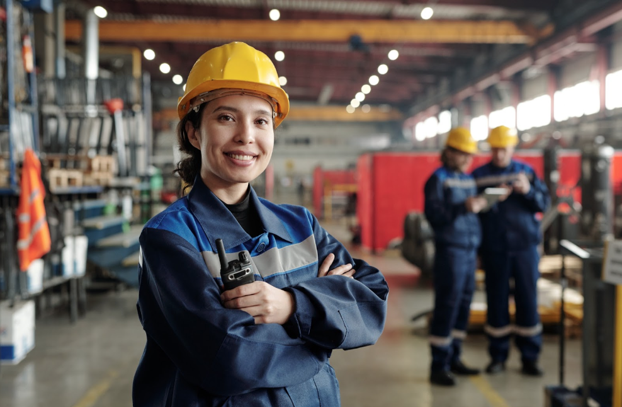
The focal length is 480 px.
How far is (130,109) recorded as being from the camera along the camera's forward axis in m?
8.07

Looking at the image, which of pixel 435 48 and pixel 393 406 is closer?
pixel 393 406

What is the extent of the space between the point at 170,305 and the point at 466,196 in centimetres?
336

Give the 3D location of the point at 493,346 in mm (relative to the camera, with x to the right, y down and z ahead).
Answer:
(1640, 1283, 4336)

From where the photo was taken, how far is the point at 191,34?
12188 mm

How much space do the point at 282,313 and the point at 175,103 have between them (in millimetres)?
26405

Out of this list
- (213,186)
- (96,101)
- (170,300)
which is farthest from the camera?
(96,101)

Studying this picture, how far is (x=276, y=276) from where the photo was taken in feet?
4.55

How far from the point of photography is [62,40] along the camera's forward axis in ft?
32.7

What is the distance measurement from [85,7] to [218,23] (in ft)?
9.96

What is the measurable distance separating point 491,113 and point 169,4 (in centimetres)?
1278

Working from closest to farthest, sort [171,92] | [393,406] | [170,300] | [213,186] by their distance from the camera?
[170,300]
[213,186]
[393,406]
[171,92]

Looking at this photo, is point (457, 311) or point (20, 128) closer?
point (457, 311)

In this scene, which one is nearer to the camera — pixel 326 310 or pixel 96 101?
pixel 326 310

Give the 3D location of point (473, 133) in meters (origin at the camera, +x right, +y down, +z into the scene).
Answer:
(7.01, -3.02, 20.75)

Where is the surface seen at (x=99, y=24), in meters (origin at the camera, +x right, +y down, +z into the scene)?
(-5.34, -4.50, 12.15)

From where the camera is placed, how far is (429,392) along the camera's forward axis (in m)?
3.92

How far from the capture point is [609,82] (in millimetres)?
12531

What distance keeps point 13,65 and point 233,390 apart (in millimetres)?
5049

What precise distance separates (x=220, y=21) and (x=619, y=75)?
33.2 ft

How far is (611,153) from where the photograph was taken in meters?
6.91

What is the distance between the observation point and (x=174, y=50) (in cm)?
1639

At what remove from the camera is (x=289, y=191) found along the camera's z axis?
28.3 metres
